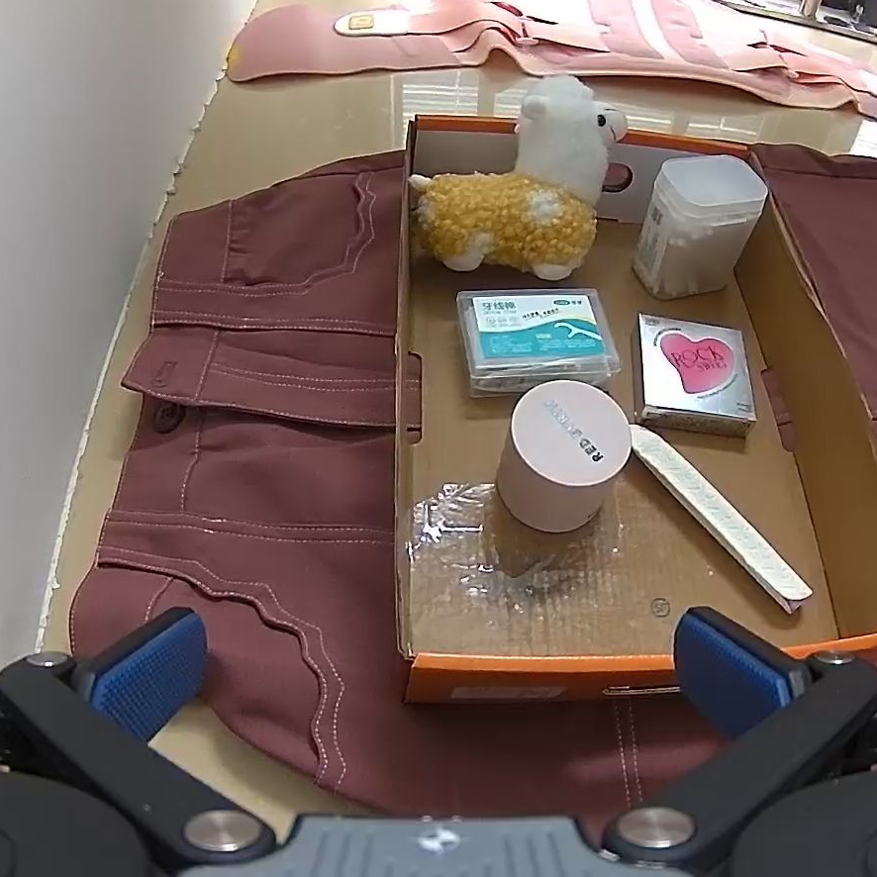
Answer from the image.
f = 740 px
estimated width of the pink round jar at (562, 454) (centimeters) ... 5
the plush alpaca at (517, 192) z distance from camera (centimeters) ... 40
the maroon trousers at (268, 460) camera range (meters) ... 0.35
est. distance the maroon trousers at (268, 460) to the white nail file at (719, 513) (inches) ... 9
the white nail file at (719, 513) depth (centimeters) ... 35
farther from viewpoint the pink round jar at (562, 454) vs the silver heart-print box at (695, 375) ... silver heart-print box
